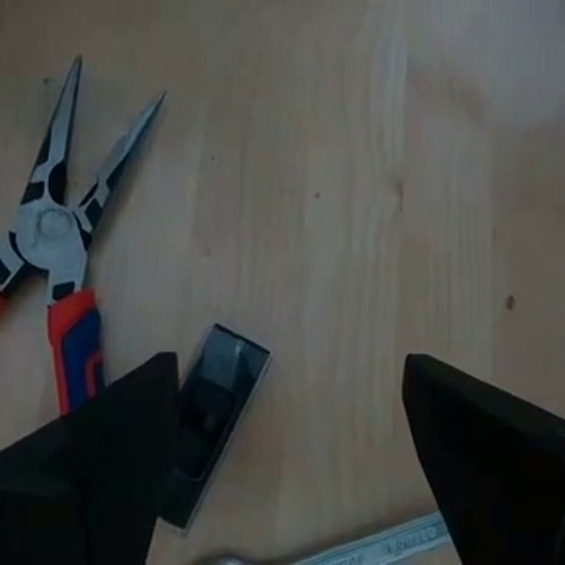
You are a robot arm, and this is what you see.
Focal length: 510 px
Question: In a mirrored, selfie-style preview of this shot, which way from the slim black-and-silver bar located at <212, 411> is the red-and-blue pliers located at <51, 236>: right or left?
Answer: right

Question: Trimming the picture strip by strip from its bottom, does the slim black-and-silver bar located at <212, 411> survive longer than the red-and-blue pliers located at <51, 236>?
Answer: no

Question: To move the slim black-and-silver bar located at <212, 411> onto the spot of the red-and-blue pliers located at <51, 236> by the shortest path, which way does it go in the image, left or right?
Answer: left

